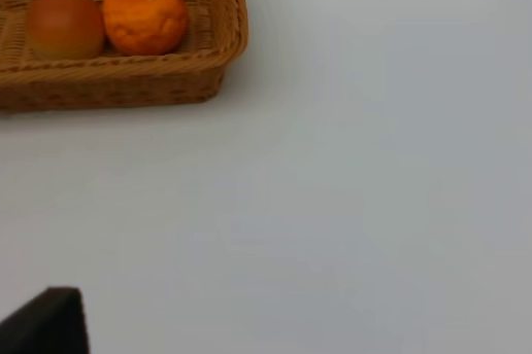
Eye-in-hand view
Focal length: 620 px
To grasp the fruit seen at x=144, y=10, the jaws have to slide left.
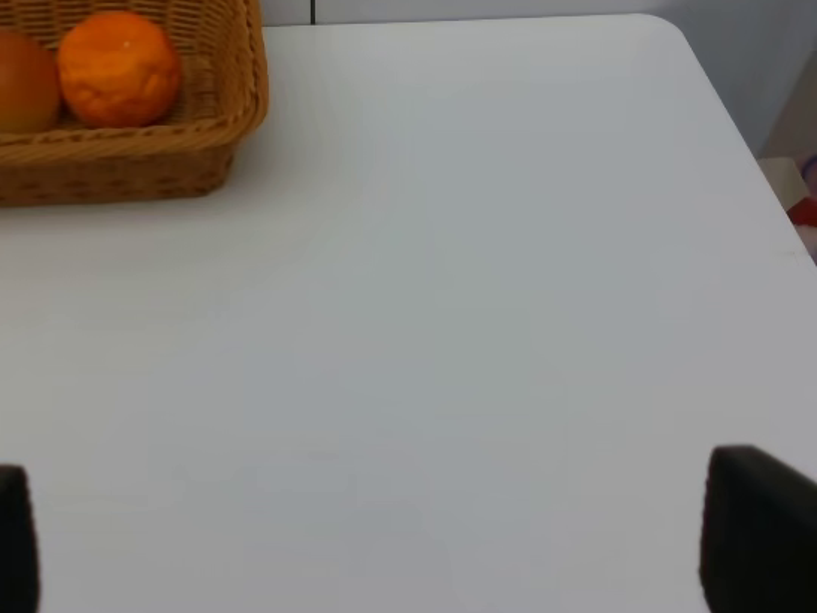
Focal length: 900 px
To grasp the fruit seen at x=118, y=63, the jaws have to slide left.
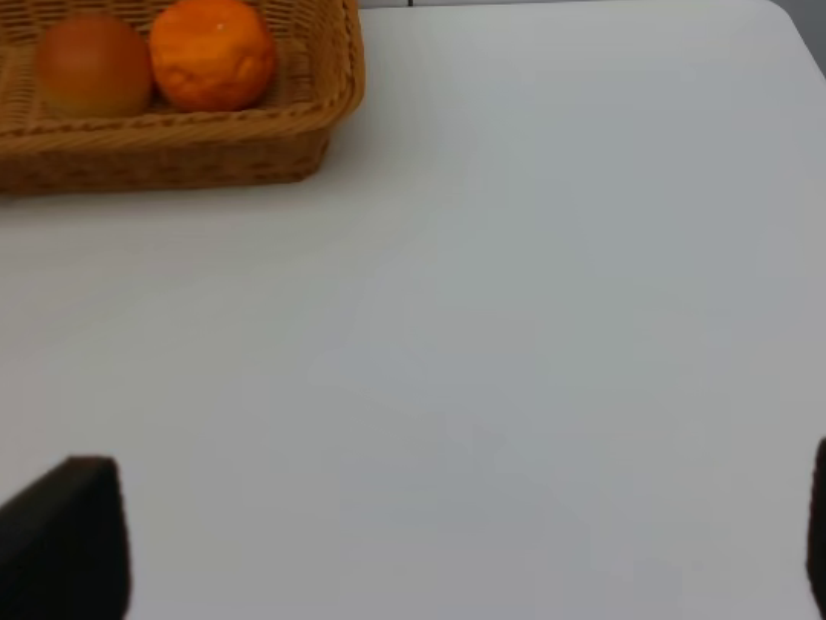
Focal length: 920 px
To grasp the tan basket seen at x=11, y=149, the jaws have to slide left.
